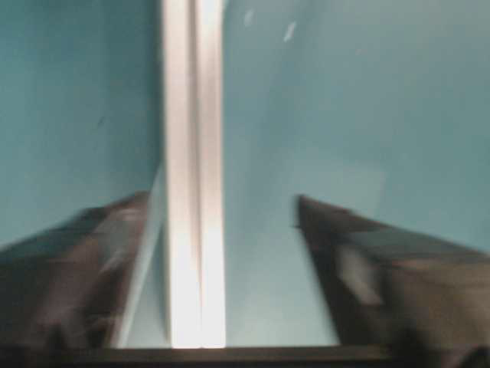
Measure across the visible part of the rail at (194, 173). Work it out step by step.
Physical size ≈ 3.6 cm
Opposite edges: (166, 174), (222, 173)
Apparent size = √((222 - 166)² + (174 - 173)²) = 56 px
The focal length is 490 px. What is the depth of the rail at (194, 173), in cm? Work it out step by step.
Distance from the camera = focal length × physical size / apparent size = 490 × 3.6 / 56 = 31.5 cm
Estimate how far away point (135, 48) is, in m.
0.304
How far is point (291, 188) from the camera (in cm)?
33.5
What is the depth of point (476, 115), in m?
0.353
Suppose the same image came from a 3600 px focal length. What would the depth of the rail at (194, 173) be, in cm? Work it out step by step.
Distance from the camera = focal length × physical size / apparent size = 3600 × 3.6 / 56 = 231.4 cm
